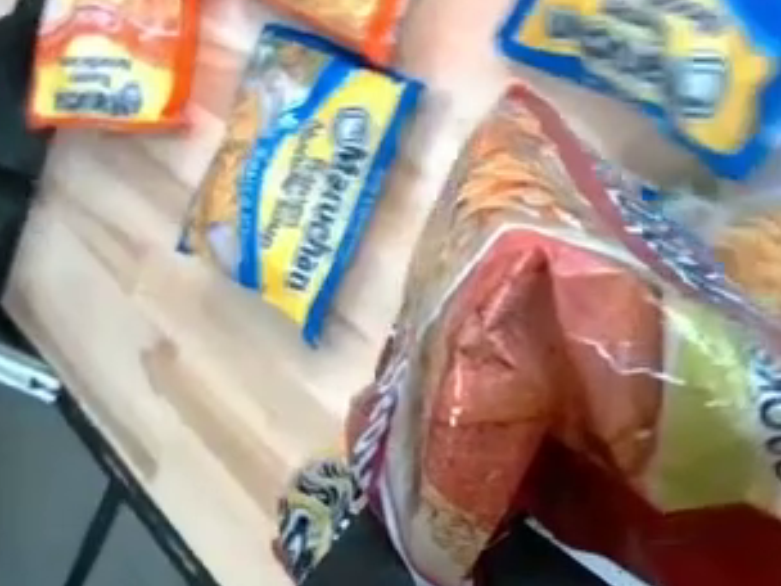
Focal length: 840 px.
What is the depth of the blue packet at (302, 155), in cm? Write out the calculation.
Real span ≈ 12.8 cm
Endpoints: (248, 287), (345, 52)
Span in the image = √((345 − 248)² + (287 − 52)²) = 254 px
Depth = focal length × real span / span in the image = 840 × 12.8 / 254 = 42.3 cm
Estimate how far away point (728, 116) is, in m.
0.28
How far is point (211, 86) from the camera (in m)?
0.50
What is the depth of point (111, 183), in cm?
57.4
